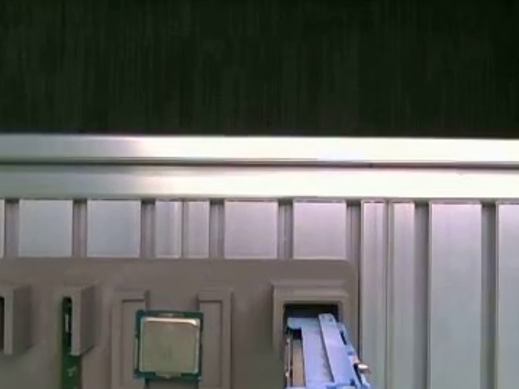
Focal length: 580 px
* **the processor chip near column 167, row 347 z distance from camera:** 310 millimeters
* **the processor chip near column 167, row 347 measured width:** 35 millimeters
